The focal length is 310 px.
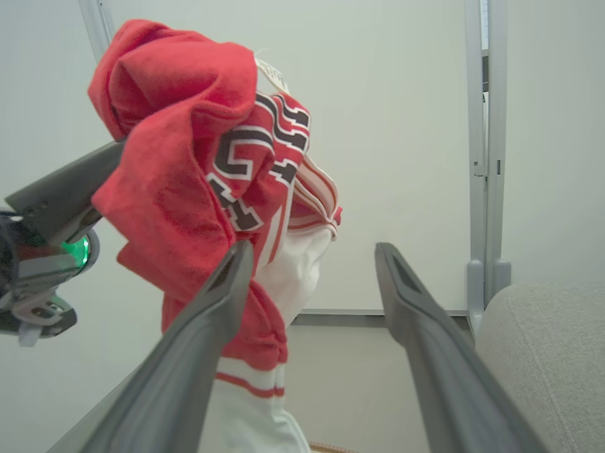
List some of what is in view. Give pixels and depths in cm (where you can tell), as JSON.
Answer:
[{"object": "dark block-letter logo", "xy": [239, 164], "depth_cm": 12.5}, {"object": "white tag", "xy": [270, 72]}]

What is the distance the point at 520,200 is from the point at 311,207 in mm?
784

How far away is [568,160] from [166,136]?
88.6 cm

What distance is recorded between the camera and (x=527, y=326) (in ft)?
1.369

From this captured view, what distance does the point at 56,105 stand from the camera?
732 millimetres

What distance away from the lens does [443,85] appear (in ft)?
2.387

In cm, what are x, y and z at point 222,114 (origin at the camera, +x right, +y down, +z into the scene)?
(-3.0, -4.3, 11.7)

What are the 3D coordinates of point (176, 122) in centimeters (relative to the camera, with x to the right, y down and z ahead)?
(-4.6, -3.8, 11.1)

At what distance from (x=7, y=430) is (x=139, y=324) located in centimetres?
35.7

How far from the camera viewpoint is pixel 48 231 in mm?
131

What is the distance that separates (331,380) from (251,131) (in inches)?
32.62

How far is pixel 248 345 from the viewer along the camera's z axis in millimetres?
125

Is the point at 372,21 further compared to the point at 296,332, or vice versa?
the point at 296,332

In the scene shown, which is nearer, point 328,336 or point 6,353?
point 6,353

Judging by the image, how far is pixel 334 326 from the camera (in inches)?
40.84

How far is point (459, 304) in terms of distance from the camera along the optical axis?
87.3cm

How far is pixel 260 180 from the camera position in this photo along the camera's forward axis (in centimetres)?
12.9

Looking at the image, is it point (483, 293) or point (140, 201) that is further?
point (483, 293)
